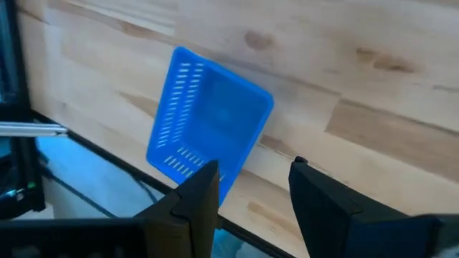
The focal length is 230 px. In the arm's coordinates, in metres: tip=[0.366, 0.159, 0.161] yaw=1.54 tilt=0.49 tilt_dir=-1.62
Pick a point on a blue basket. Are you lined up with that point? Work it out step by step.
Blue basket: at (216, 107)
Where the gripper would land: (316, 101)
Gap right in the image ≈ -0.118 m
Gap up in the image ≈ -0.020 m
Image right, in the arm's axes = (cos(yaw), sin(yaw)) = (cos(1.54), sin(1.54)) = (0.031, 1.000)
Image up, in the arm's axes = (-sin(yaw), cos(yaw)) = (-1.000, 0.031)
Move = gap right × image right + gap up × image up = -0.118 × (0.031, 1.000) + (-0.020) × (-1.000, 0.031) = (0.016, -0.119) m
Target = tip + move = (0.366, 0.159) + (0.016, -0.119) = (0.382, 0.040) m
Length of the move = √(0.016² + (-0.119)²) = 0.120 m
Lined up (within 0.02 m)? 0.120 ≥ 0.02, so no
